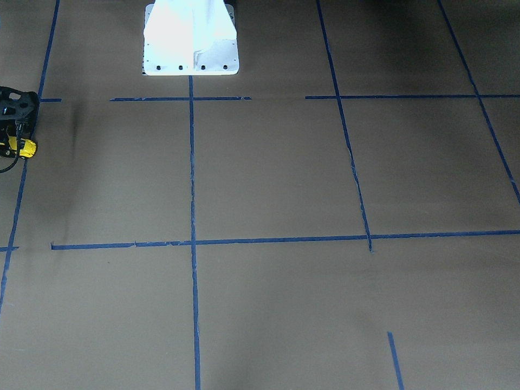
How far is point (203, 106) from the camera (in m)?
0.989
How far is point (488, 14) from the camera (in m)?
1.190
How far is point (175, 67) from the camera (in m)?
1.020
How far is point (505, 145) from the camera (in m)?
0.976
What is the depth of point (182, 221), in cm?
85.3
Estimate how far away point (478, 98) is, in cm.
104.0
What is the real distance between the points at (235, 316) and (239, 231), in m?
0.183
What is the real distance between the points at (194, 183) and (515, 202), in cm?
78.5
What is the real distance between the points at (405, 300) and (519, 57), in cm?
87.2
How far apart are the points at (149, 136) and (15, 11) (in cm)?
59.7
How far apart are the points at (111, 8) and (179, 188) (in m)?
0.638
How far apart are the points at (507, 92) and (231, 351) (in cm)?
104.8
